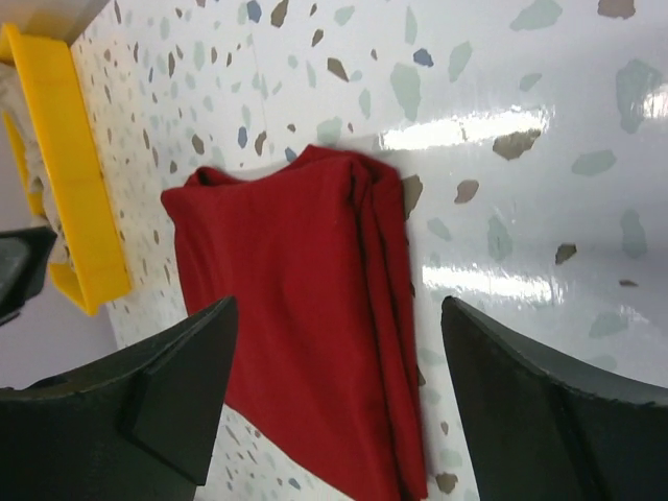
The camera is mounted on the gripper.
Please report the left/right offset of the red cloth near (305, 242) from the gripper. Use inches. Probably 0.8 inches to the left.
